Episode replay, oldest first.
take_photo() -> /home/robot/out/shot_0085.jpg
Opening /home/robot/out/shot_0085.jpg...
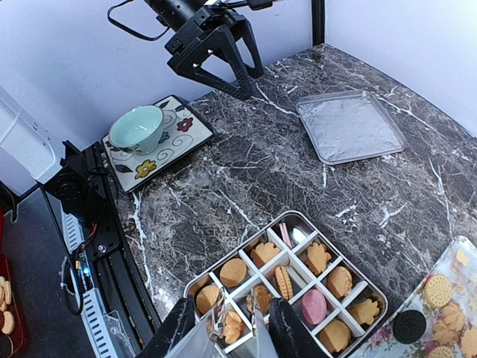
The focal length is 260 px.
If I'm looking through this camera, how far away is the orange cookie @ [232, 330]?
0.258 m
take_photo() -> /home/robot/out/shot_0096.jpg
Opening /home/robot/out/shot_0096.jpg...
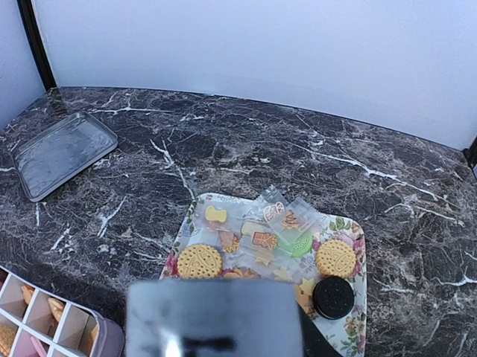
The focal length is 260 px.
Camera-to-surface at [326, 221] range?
0.287 m
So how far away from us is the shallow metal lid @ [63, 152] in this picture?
0.391 m
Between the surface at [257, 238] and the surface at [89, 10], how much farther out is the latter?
0.171 m
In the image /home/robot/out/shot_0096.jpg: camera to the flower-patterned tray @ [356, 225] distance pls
0.283 m
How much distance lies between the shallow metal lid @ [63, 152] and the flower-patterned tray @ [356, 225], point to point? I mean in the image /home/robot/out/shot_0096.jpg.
0.479 m
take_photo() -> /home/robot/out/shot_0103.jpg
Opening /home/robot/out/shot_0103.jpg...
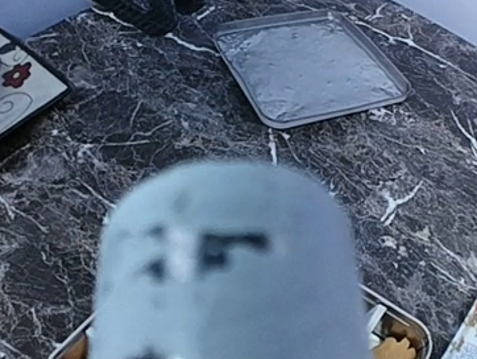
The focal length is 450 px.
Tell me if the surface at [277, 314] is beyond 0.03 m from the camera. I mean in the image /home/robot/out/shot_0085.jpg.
Yes
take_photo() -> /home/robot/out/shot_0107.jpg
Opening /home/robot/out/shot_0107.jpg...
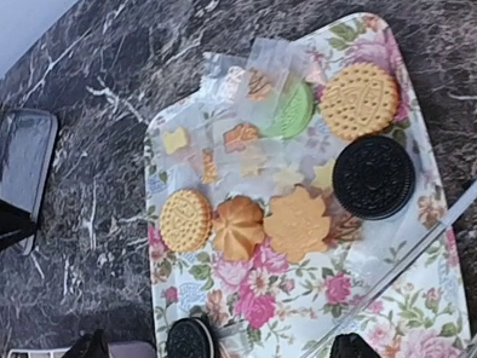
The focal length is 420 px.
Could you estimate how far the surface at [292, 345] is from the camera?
0.239 m
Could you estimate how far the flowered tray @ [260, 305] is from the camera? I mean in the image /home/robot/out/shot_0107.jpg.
0.257 m
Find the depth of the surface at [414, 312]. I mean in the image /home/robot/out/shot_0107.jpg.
0.199 m
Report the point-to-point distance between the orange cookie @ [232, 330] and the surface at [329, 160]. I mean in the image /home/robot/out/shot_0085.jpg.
0.307 m
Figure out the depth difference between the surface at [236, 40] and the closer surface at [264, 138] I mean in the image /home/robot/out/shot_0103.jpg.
0.097 m
